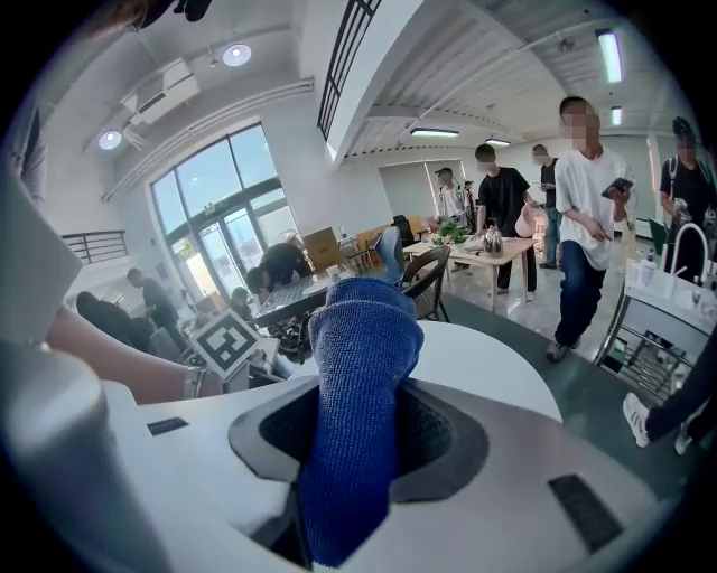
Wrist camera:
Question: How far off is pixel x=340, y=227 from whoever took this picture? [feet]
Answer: 12.9 ft

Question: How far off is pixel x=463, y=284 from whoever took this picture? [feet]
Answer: 7.9 ft

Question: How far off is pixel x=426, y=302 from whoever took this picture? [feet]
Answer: 3.1 ft

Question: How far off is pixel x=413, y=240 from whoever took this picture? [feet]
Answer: 13.4 ft

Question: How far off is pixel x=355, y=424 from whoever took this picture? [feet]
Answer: 0.2 ft

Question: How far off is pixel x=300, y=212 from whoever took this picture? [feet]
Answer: 12.0 ft

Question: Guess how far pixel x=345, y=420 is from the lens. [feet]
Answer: 0.2 ft

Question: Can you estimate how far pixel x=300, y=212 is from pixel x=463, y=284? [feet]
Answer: 12.1 ft

